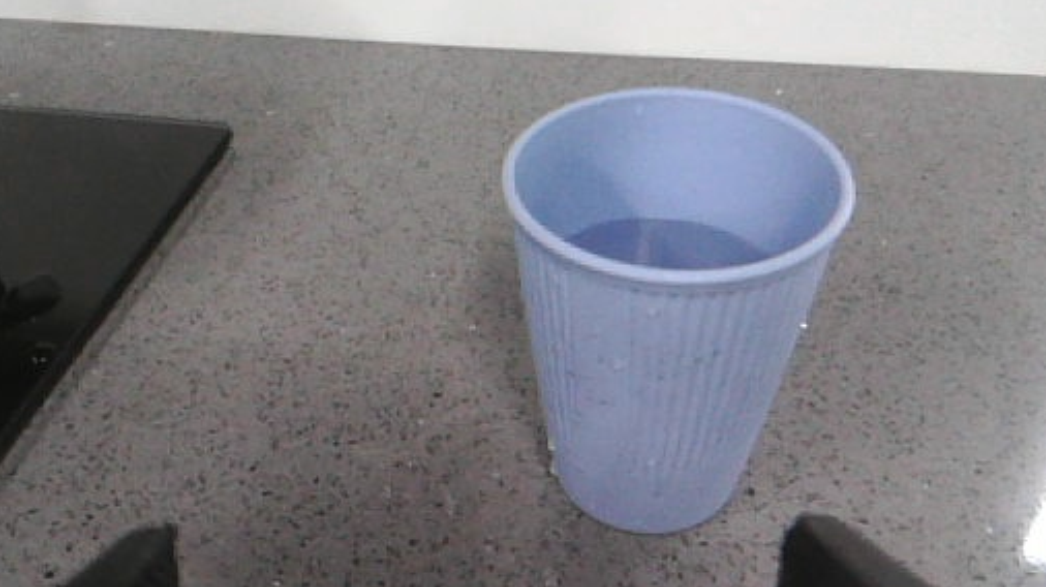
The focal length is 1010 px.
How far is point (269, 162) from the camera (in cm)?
45.1
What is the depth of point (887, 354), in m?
0.35
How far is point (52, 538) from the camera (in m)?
0.30
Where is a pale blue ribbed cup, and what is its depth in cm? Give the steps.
Position in the image: (681, 215)
Edges: (661, 90), (732, 493)
Size in the image = √((732 − 661)² + (493 − 90)²) = 409 px
Real size ≈ 11.5 cm
Distance from the camera = focal length × real size ÷ size in the image = 1010 × 11.5 ÷ 409 = 28.4 cm
